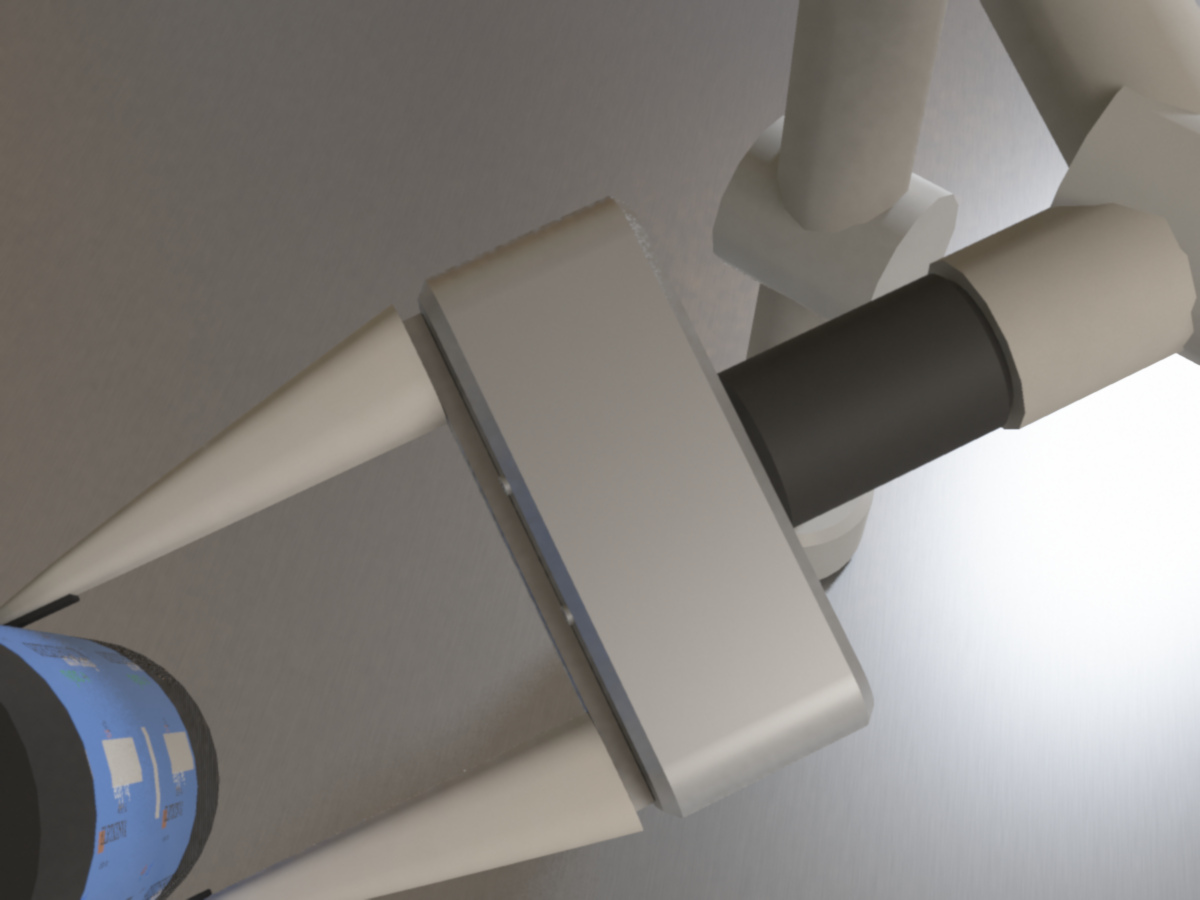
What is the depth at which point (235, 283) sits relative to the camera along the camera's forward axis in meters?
0.874

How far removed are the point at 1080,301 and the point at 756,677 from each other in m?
0.121

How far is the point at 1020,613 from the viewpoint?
775mm

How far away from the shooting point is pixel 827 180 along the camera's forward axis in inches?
24.47

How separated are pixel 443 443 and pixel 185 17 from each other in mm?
348

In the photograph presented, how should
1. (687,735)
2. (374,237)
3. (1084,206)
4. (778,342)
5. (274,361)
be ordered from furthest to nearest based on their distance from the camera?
1. (374,237)
2. (274,361)
3. (778,342)
4. (1084,206)
5. (687,735)

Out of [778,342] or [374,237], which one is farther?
[374,237]

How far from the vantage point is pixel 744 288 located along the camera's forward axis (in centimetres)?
89.6

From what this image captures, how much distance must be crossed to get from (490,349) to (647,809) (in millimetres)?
323

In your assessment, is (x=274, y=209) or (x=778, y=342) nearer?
(x=778, y=342)

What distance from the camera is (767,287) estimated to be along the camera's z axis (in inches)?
26.89

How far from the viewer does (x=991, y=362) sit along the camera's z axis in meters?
0.436

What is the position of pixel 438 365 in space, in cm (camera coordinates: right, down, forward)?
(-4.0, -2.1, 44.4)

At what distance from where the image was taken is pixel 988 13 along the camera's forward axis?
0.485m

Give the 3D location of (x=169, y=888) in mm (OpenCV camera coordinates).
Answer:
(-105, 107, 441)

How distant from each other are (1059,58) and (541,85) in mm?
558

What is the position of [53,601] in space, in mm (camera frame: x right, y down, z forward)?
(-131, 36, 431)

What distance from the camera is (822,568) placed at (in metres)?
0.768

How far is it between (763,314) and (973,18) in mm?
447

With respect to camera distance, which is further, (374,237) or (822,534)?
(374,237)

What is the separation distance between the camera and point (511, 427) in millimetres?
423

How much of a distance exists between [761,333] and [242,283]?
0.973ft

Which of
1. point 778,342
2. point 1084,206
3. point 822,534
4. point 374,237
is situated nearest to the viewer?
point 1084,206
